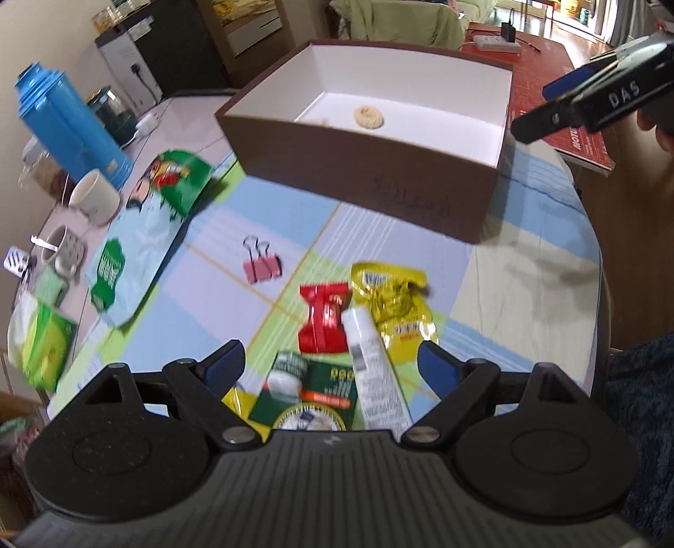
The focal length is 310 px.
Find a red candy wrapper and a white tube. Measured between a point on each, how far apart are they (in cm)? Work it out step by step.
Red candy wrapper: at (321, 335), depth ≈ 29.4 cm
White tube: at (384, 409), depth ≈ 25.4 cm
Offset across the image ≈ 8.2 cm
Depth offset = 29.4 - 25.4 = 4.0 cm
Straight-line distance = √(offset across the image² + depth offset²) = √(8.2² + 4.0²) = 9.1 cm
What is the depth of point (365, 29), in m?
1.534
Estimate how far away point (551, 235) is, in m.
0.310
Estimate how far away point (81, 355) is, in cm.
35.7
